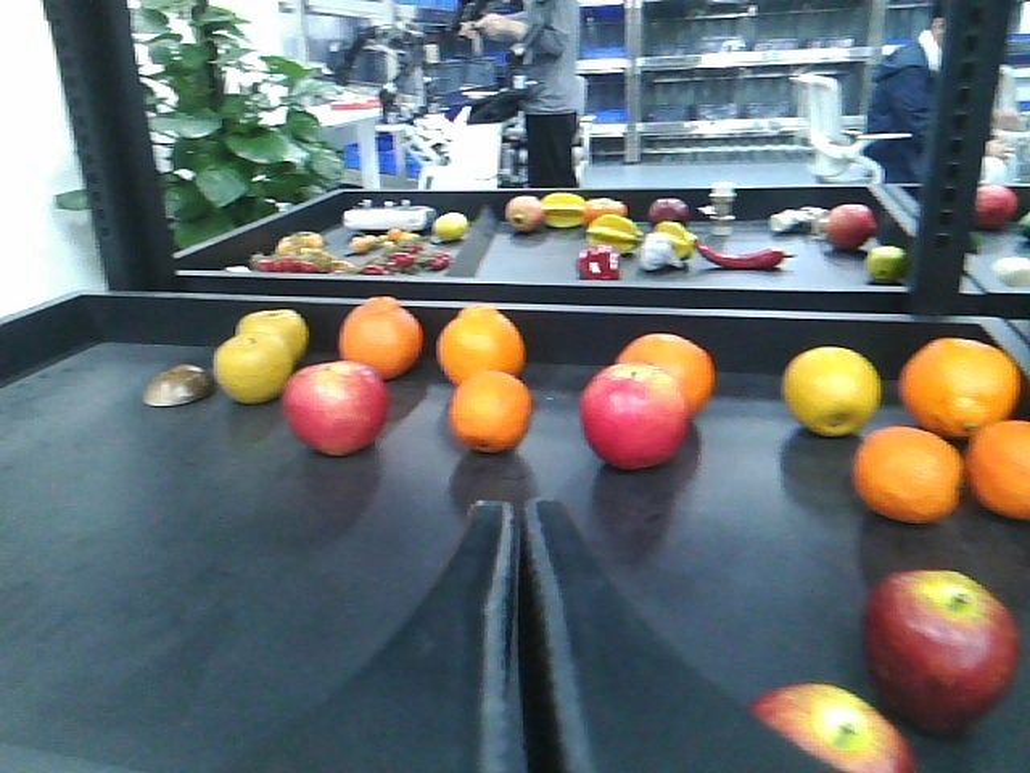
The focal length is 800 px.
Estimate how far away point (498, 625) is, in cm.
8.3
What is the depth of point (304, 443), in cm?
79.9
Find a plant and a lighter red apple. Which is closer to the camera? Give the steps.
Plant: at (242, 148), depth ~ 239.3 cm
Lighter red apple: at (333, 401), depth ~ 73.6 cm
Comparison: 73.6 < 239.3
Closer: lighter red apple
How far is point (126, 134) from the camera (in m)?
1.081
